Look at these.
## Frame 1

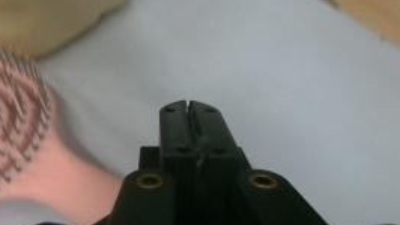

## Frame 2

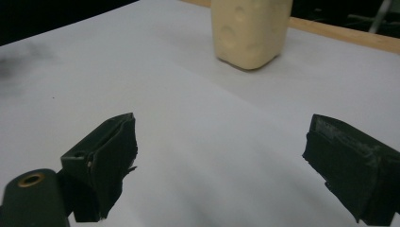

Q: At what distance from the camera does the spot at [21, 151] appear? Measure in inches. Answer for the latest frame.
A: About 8.8 inches.
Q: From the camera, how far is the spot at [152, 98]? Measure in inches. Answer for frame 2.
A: About 10.4 inches.
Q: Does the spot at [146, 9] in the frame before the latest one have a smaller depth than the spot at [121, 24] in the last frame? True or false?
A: True.
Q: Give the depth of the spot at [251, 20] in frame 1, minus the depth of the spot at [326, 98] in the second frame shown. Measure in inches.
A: -1.4 inches.
